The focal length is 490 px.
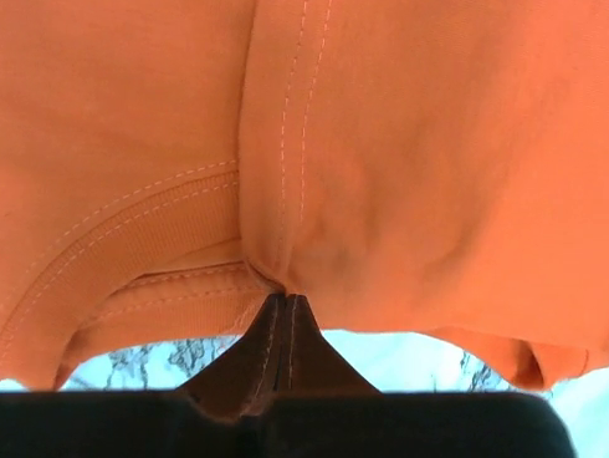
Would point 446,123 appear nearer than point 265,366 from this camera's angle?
No

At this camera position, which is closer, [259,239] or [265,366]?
[265,366]

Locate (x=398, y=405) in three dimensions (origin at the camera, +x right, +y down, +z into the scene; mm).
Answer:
(6, 12, 33)

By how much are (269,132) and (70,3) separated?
58 mm

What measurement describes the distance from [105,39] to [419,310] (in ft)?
0.41

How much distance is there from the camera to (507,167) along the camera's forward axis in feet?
0.49

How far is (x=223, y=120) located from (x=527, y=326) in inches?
5.04

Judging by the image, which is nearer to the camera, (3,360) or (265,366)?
(265,366)

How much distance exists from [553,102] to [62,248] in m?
0.15

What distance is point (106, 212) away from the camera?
0.459ft

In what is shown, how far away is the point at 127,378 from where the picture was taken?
0.582 ft

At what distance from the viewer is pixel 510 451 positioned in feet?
0.10

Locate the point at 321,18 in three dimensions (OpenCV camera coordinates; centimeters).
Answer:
(0.4, -5.4, 12.6)

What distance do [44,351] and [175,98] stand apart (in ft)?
0.28

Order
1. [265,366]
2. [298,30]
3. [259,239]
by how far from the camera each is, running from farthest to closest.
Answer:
[259,239], [298,30], [265,366]

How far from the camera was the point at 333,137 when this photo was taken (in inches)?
5.53

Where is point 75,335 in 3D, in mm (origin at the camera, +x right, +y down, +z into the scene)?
(-73, 34, 155)

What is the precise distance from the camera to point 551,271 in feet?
0.54

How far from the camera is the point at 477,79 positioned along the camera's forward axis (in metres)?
0.14

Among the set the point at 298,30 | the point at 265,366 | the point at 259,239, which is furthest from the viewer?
the point at 259,239

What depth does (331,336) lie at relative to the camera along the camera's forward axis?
18.3 cm

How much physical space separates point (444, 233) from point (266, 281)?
0.192ft

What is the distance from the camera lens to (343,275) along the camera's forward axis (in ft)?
0.52
